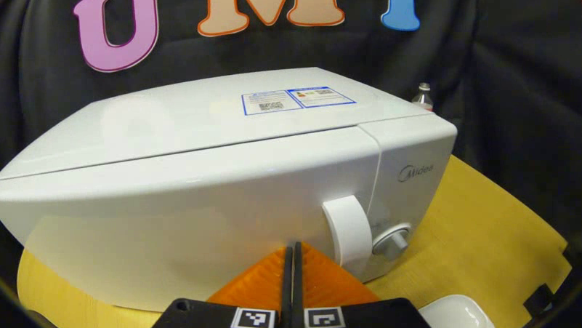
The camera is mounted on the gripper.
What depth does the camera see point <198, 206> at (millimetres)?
100 millimetres.
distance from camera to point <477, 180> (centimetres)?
42 centimetres.
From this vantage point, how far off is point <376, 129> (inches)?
5 inches.
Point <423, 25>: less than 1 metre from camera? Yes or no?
Yes.
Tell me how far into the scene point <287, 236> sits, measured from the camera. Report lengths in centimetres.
13 centimetres.
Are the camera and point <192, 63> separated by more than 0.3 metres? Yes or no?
Yes.
